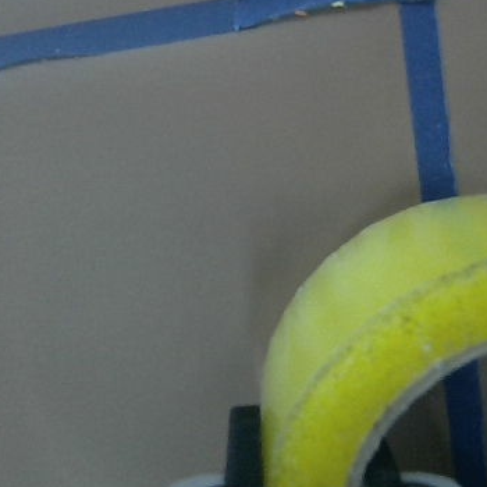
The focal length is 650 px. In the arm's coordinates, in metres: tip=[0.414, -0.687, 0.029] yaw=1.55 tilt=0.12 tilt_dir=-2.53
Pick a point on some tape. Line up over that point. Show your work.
Tape: pixel (455, 280)
Where the gripper would land: (301, 449)
Gap right in the picture ≈ 0.030 m
Gap up in the picture ≈ 0.046 m
Picture right, in the arm's axes = (cos(yaw), sin(yaw)) = (cos(1.55), sin(1.55)) = (0.021, 1.000)
Picture up, in the arm's axes = (-sin(yaw), cos(yaw)) = (-1.000, 0.021)
Move = gap right × picture right + gap up × picture up = 0.030 × (0.021, 1.000) + 0.046 × (-1.000, 0.021) = (-0.045, 0.031) m
Target = tip + move = (0.414, -0.687) + (-0.045, 0.031) = (0.369, -0.656) m
Length of the move = √((-0.045)² + 0.031²) = 0.055 m
Lined up before moving (within 0.02 m)? 0.055 ≥ 0.02, so no
